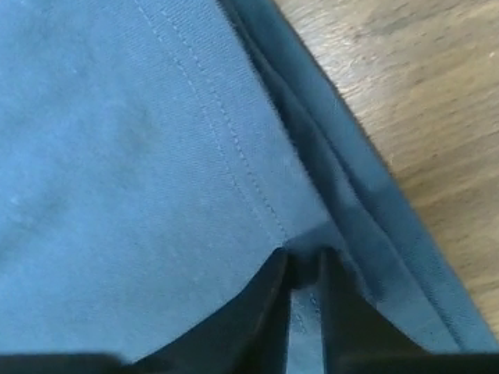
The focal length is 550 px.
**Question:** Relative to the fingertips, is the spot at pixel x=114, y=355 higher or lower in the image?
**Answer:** lower

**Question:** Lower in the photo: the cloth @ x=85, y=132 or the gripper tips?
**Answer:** the gripper tips

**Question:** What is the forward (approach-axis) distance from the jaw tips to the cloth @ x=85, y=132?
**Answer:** 4.0 centimeters

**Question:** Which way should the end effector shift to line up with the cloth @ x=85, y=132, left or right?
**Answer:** left

